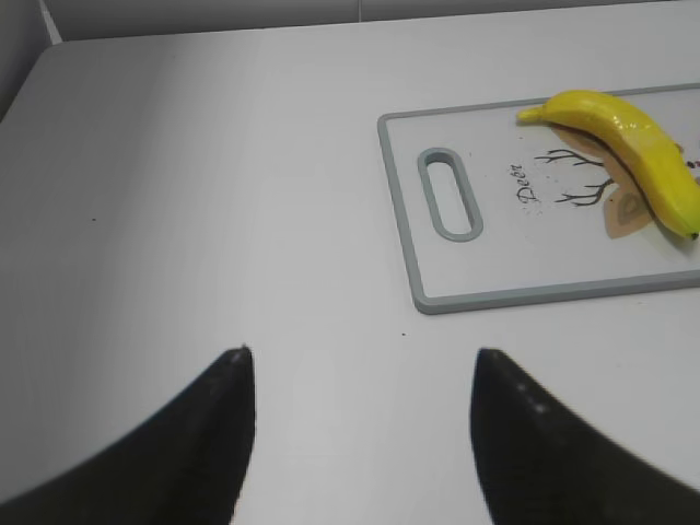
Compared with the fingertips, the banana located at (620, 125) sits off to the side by 0.221 m to the right.
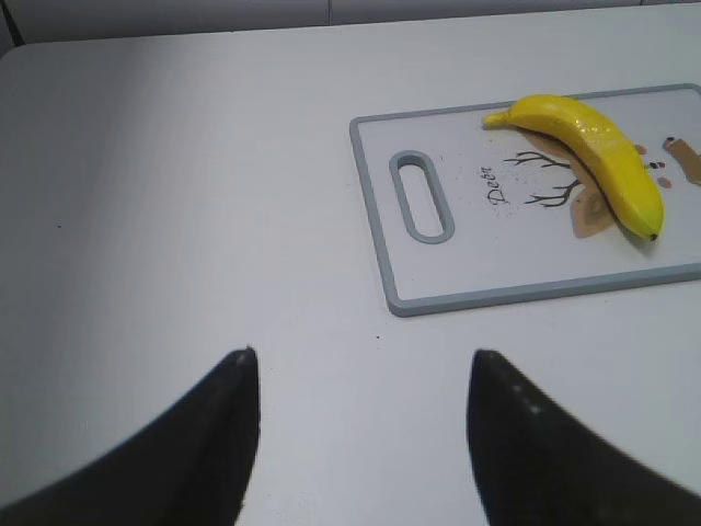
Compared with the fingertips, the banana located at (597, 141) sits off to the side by 0.202 m to the right.
